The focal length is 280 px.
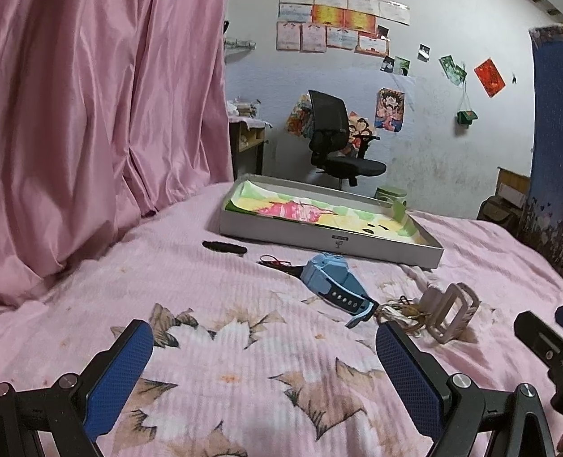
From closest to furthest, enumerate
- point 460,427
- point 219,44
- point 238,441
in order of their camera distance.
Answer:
point 460,427 < point 238,441 < point 219,44

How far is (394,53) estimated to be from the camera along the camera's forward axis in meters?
1.828

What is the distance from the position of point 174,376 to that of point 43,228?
1.310ft

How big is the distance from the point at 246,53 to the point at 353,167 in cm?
129.0

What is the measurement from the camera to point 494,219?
1.245 m

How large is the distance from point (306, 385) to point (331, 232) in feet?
0.765

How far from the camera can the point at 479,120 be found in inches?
75.80

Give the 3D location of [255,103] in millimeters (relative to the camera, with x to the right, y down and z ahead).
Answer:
(-186, -958, 1942)

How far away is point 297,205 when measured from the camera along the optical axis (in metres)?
0.534

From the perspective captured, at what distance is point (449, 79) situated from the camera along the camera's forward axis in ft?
6.050

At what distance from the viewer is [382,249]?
0.366m

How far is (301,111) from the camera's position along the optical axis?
2081mm

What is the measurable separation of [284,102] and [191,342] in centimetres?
219.4

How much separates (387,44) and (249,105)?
1324 mm

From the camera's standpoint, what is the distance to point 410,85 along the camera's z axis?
191.5cm

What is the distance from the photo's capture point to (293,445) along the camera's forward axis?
0.353ft

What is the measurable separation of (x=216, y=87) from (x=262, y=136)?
1069 mm

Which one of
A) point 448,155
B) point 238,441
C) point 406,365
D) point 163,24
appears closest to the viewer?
point 406,365

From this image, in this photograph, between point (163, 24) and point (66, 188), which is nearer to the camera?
point (66, 188)

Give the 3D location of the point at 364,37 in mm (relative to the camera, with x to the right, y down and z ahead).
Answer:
(705, -1583, 1807)

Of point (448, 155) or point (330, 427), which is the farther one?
point (448, 155)

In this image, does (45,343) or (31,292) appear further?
(31,292)

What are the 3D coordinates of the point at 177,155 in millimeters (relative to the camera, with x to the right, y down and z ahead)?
(-382, -274, 950)
